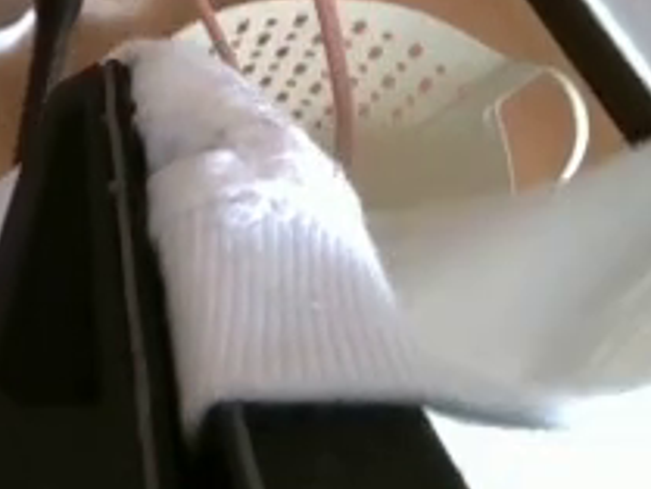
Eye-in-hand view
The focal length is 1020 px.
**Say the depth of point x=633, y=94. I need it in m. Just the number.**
1.63

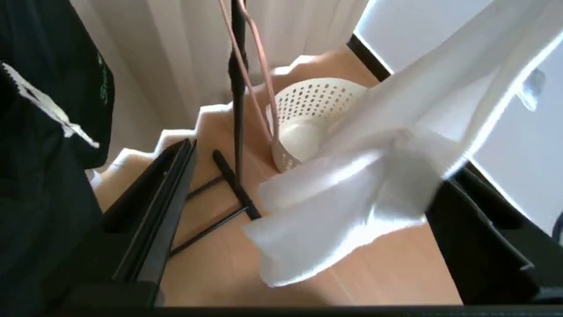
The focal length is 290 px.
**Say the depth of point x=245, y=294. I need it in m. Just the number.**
1.11

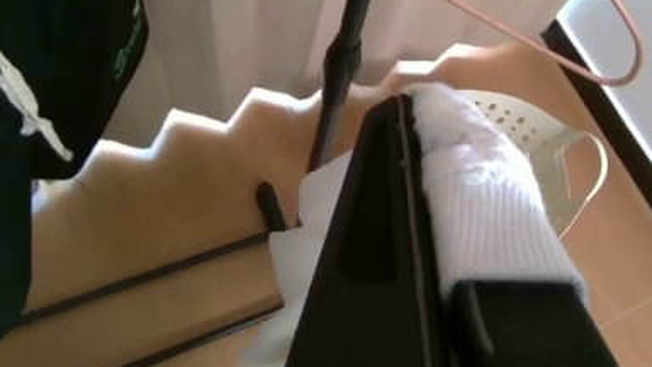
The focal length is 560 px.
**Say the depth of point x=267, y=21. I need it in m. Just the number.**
1.17

